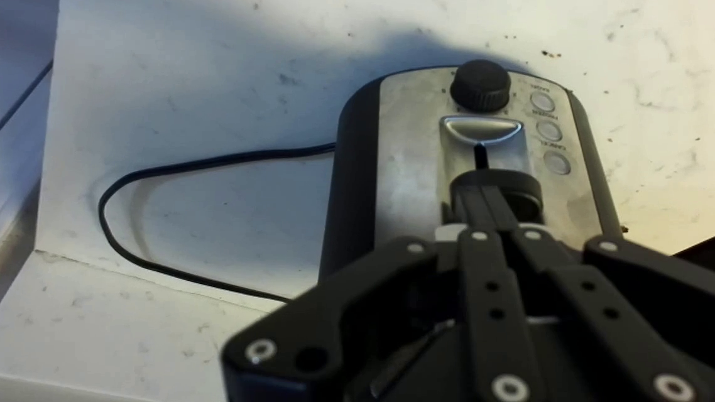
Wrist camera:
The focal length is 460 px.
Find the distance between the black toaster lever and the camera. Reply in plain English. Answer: Close to 7.2 in.
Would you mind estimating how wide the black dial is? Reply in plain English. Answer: Probably around 1.1 in.
